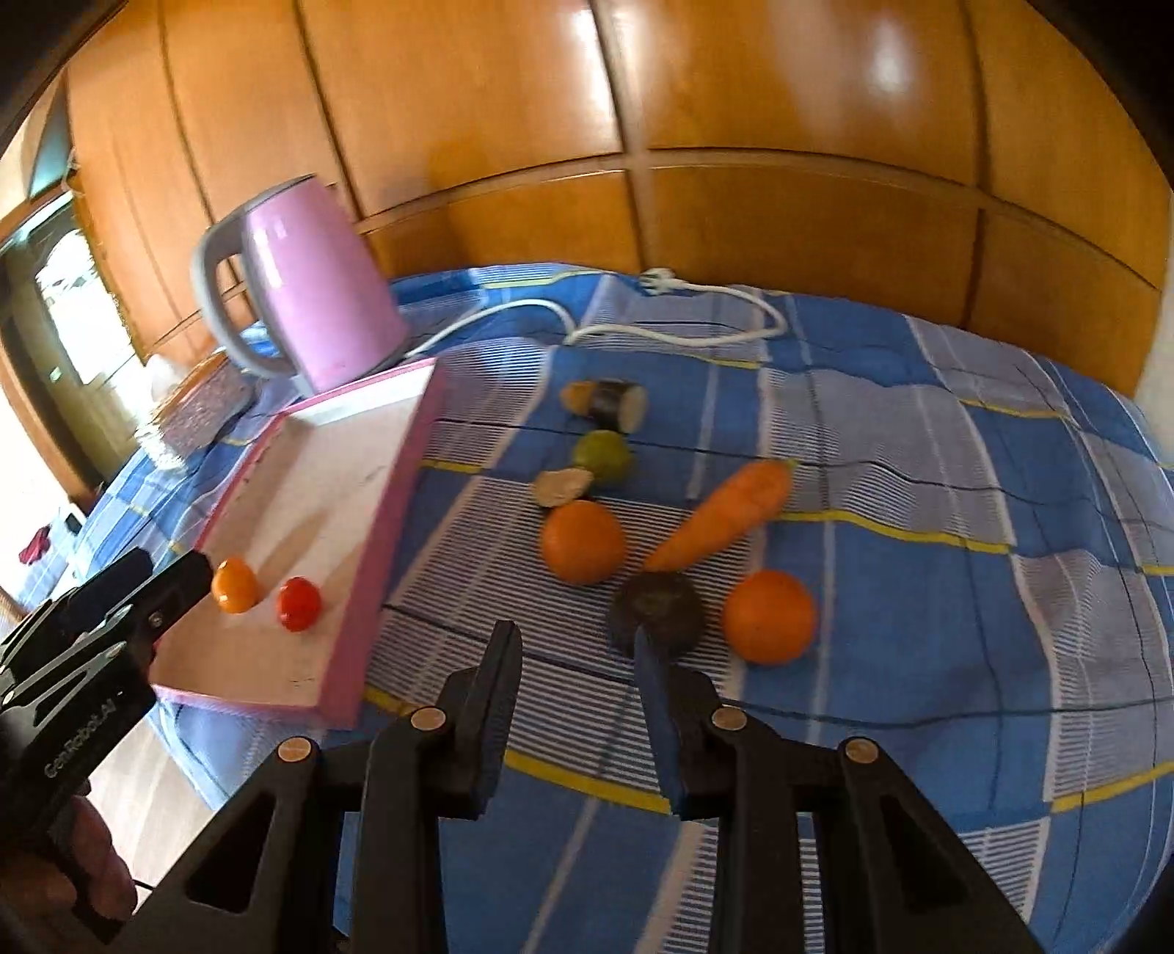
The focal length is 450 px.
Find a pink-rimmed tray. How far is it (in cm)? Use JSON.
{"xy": [315, 501], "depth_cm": 30.0}
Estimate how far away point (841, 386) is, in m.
0.287
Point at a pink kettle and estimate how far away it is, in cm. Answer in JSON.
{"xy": [323, 303], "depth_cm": 35.2}
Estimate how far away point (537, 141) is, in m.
0.364
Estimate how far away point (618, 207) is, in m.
0.405
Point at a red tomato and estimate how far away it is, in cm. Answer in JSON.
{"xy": [299, 601], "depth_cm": 20.8}
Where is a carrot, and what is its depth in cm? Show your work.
Position in the image: (756, 492)
Edges: (703, 501), (735, 540)
Size in pixels = √((735 - 703)² + (540 - 501)²) = 50 px
Physical size ≈ 2.4 cm
Depth = focal length · physical size / size in pixels = 450 · 2.4 / 50 = 21.6 cm
